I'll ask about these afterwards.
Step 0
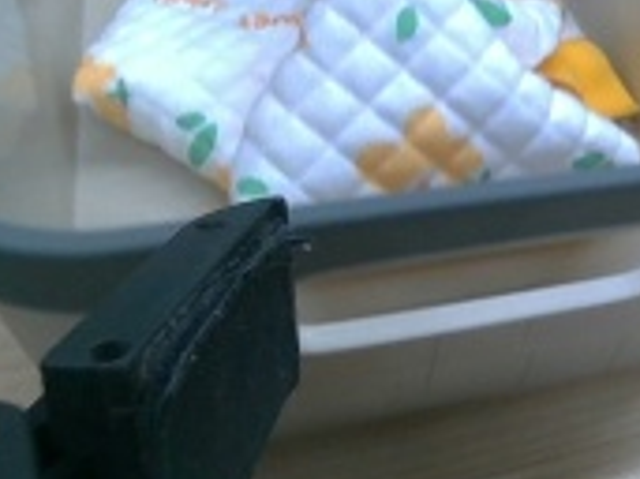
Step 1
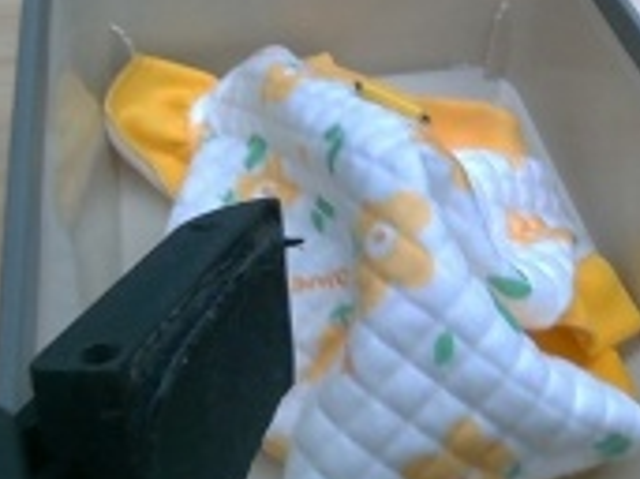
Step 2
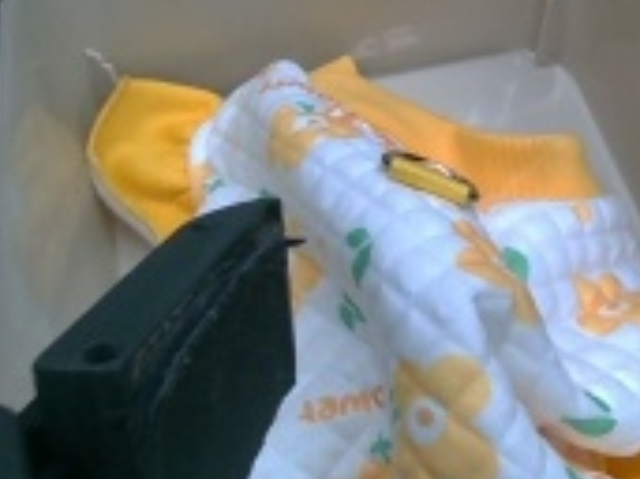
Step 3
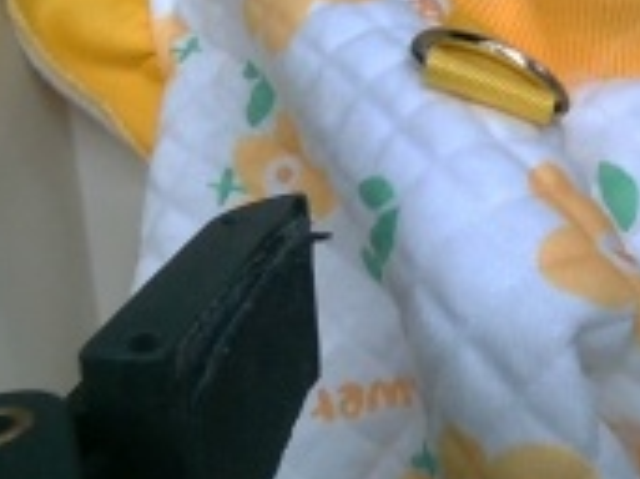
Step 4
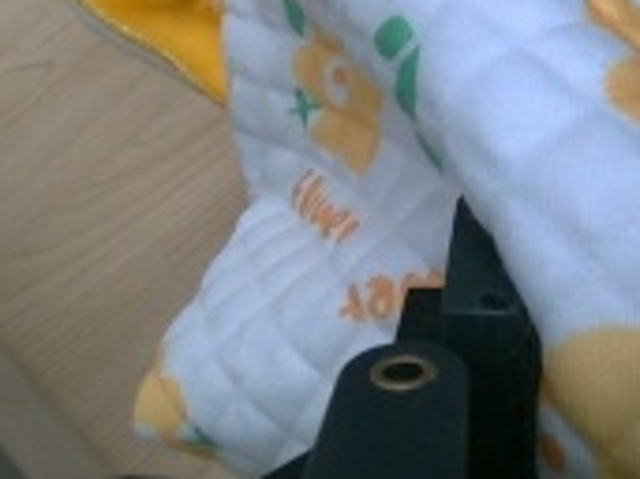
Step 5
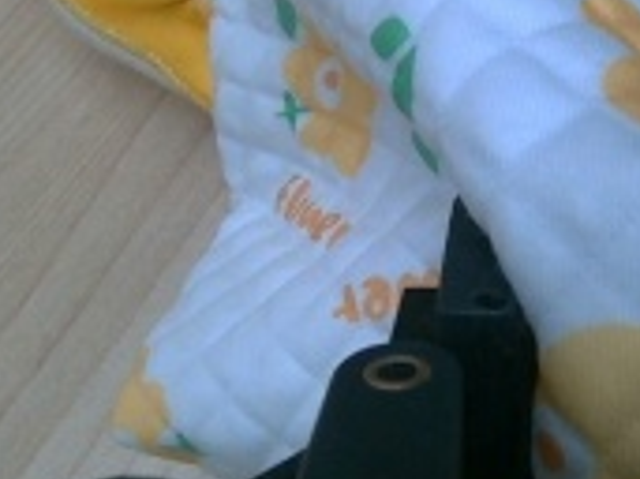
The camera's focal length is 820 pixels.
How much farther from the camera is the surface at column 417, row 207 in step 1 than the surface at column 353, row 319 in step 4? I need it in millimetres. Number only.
92
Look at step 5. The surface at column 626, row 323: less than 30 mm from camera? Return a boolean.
false
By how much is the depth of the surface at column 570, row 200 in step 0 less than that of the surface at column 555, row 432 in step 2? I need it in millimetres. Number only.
51
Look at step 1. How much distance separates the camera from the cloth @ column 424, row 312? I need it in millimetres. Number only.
193
